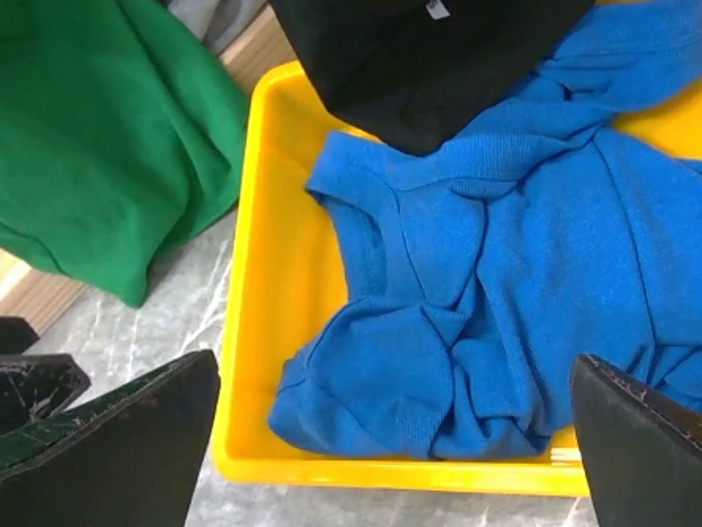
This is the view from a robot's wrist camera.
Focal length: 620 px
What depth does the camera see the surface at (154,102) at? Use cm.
44.7cm

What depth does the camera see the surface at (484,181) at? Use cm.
31.2cm

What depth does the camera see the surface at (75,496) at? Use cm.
9.3cm

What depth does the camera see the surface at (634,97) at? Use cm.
30.6cm

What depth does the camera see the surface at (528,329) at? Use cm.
28.4cm

